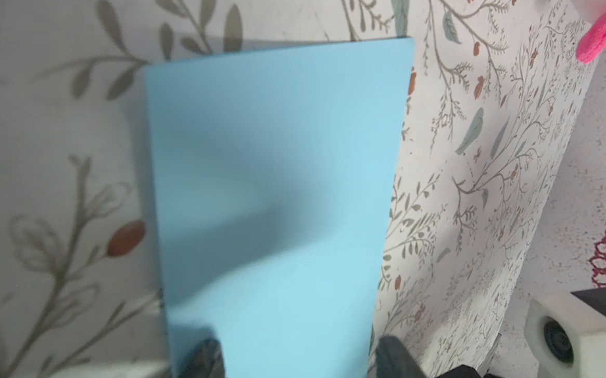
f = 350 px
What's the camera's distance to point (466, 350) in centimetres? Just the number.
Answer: 43.1
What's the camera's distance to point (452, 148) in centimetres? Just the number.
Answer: 18.2
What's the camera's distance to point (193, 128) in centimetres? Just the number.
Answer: 7.1
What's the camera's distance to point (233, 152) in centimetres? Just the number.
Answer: 8.1
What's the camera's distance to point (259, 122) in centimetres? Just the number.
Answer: 8.3
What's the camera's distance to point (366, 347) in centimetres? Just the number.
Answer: 18.3
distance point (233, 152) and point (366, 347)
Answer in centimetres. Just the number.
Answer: 14.0
